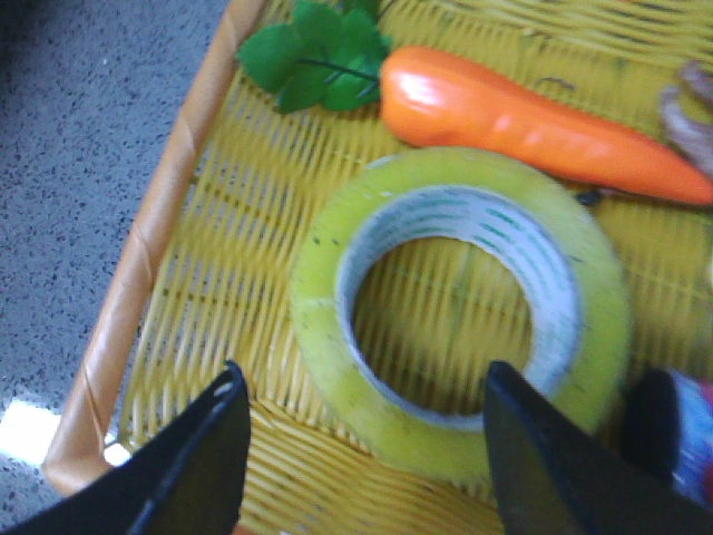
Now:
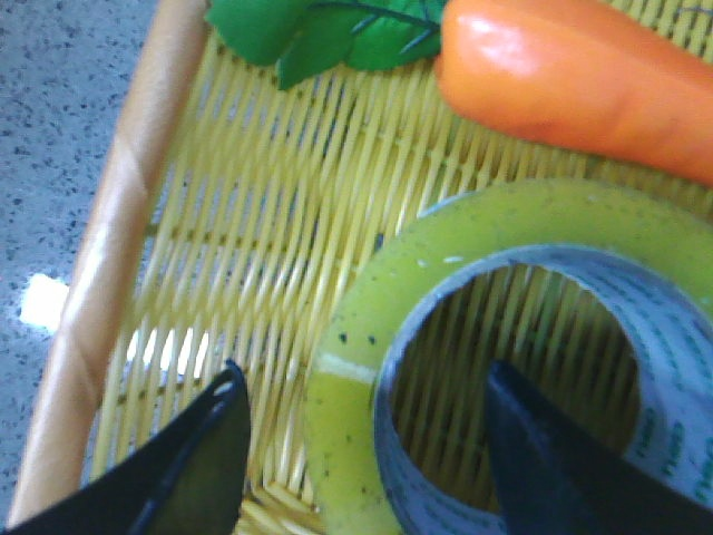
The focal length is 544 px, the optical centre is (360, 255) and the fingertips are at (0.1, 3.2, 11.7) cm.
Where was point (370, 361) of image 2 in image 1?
[334, 255]
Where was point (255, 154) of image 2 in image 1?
[261, 152]
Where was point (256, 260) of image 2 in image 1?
[258, 225]
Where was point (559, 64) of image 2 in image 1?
[455, 94]
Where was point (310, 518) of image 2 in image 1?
[292, 422]
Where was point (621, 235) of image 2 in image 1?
[490, 178]
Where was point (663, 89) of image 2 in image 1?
[519, 109]
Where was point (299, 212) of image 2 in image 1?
[289, 201]
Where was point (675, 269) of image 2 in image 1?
[524, 198]
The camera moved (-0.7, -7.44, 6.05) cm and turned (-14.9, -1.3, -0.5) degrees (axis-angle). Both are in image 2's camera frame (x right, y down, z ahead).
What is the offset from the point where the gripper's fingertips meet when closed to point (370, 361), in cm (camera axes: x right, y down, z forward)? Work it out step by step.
Match in image 1: (334, 255)
Lens distortion: small
With the camera's turn undone = (334, 255) rotated by (14.9, 1.3, 0.5) degrees = (346, 110)
Parallax in y = 110 - 361 = -251 px
Pixels from centre = 110 - 255 = -145 px
Depth = (focal length × move down - pixels from centre × move ahead) / parallax = (544 × (-7.44) - (-145) × 6.05) / (-251) = (-4047.36 - (-877.25)) / (-251) = -3170.11 / (-251) = 12.6 cm
Right of the camera = (x - centre x) × depth / focal length = (370 - 360) × 12.6 / 544 = 0.2 cm
Down from the camera = (y - centre y) × depth / focal length = (361 - 255) × 12.6 / 544 = 2.5 cm
From the fingertips = (right, down, depth) - fingertips = (0.2, 2.5, 12.6) - (0.1, 3.2, 11.7) = (0.1, -0.7, 0.9) cm
Would the fingertips close on that exact spot? maybe
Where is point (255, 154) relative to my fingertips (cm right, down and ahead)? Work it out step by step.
Match in image 1: (261, 152)
Lens distortion: small
With the camera's turn undone = (261, 152) rotated by (14.9, 1.3, 0.5) degrees = (267, -6)
Parallax in y = -6 - 154 = -160 px
Pixels from centre = -6 - 255 = -261 px
Depth = (focal length × move down - pixels from centre × move ahead) / parallax = (544 × (-7.44) - (-261) × 6.05) / (-160) = (-4047.36 - (-1579.05)) / (-160) = -2468.31 / (-160) = 15.4 cm
Right of the camera = (x - centre x) × depth / focal length = (255 - 360) × 15.4 / 544 = -3.0 cm
Down from the camera = (y - centre y) × depth / focal length = (154 - 255) × 15.4 / 544 = -2.9 cm
From the fingertips = (right, down, depth) - fingertips = (-3.0, -2.9, 15.4) - (0.1, 3.2, 11.7) = (-3.1, -6.1, 3.7) cm
Would the fingertips close on that exact spot? no
